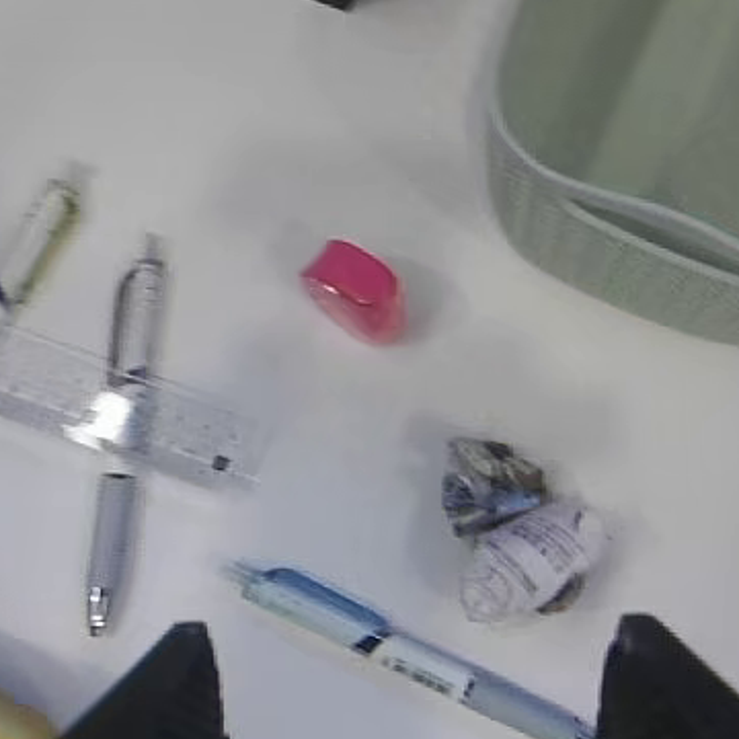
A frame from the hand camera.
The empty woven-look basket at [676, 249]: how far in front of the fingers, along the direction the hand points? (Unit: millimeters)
200 mm
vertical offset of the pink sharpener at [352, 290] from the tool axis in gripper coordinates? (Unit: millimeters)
down: 25 mm
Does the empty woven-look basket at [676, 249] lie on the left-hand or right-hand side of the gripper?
right
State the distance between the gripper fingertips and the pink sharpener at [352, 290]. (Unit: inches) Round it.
9 in
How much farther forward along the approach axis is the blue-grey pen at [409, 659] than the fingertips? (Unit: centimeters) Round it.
18 cm
